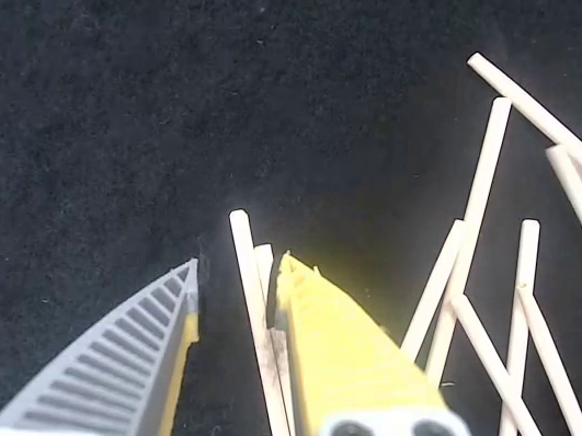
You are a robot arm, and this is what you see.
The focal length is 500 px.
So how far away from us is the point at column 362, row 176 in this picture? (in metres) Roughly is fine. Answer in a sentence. The point at column 362, row 176 appears at a camera distance of 0.17 metres.
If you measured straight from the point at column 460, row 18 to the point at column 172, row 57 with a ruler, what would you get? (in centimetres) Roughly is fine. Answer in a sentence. The real-world distance between the point at column 460, row 18 and the point at column 172, row 57 is approximately 10 centimetres.
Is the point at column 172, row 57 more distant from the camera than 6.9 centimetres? yes
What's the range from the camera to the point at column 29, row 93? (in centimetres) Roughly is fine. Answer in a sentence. Seen from the camera, the point at column 29, row 93 lies at a depth of 15 centimetres.
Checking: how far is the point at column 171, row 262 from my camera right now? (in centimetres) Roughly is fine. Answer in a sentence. Along the camera's viewing axis, the point at column 171, row 262 is 16 centimetres out.
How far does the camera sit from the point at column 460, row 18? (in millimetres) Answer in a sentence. The depth of the point at column 460, row 18 is 173 millimetres.
